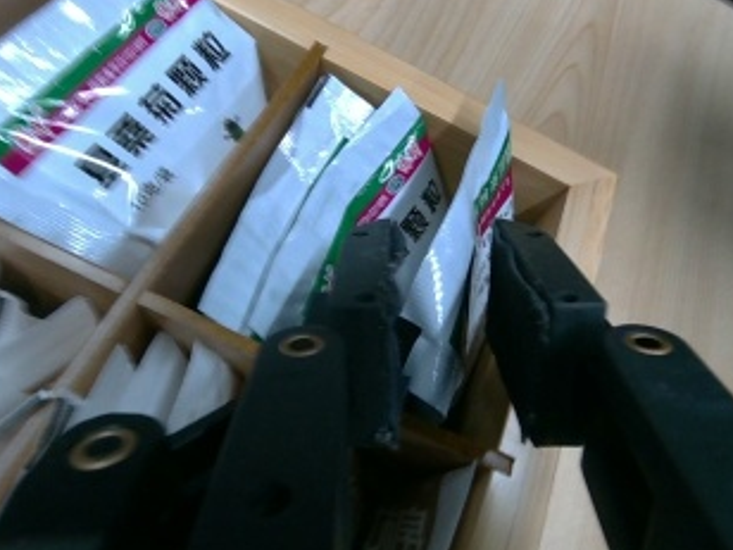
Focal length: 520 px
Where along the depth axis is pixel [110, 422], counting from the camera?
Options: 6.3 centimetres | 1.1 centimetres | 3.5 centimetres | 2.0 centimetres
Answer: 6.3 centimetres
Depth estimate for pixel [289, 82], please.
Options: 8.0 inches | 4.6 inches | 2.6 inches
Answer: 4.6 inches
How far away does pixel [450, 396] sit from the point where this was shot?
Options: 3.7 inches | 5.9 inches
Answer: 3.7 inches
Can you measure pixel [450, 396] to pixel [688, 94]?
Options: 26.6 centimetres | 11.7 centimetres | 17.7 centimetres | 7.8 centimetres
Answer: 26.6 centimetres
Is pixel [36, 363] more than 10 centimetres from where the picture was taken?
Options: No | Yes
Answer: No
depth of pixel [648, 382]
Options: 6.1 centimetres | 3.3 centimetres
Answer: 6.1 centimetres
